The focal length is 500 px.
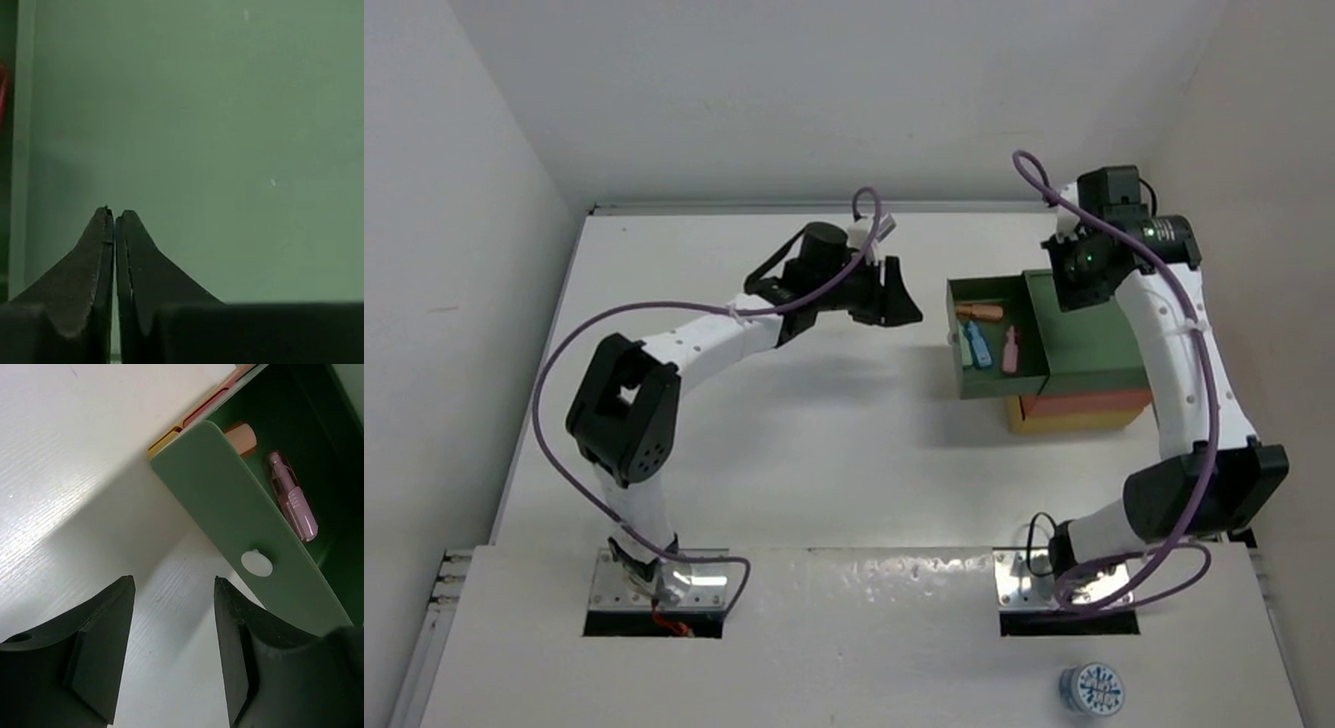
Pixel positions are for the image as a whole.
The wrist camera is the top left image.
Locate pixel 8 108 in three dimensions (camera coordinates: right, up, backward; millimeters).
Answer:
(-83, 35, -229)

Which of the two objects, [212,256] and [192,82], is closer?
[192,82]

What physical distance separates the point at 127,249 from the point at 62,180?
0.252 ft

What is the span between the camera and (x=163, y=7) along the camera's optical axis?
0.162m

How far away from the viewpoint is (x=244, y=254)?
208 mm

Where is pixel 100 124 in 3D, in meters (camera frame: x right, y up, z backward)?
(-0.029, 0.020, -0.172)

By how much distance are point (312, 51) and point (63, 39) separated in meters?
0.089

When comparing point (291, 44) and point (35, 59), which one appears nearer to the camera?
point (35, 59)

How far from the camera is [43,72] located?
160 mm

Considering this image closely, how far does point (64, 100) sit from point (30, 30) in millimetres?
26

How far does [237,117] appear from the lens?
0.605ft

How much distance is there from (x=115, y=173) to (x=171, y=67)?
4.3cm

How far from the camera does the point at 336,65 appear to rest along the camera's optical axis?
186 millimetres

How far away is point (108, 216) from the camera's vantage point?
13.9 cm

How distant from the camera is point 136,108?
0.569 ft

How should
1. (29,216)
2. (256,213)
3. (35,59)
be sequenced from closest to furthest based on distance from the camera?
(35,59) → (29,216) → (256,213)

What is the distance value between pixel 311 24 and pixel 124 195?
91 millimetres

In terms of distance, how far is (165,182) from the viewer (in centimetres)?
18.7

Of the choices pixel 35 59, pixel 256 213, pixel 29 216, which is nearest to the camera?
pixel 35 59

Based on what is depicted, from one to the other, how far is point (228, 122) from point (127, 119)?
38 millimetres

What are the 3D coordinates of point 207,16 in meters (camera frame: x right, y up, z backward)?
(0.008, 0.056, -0.167)

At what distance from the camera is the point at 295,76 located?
18.3cm
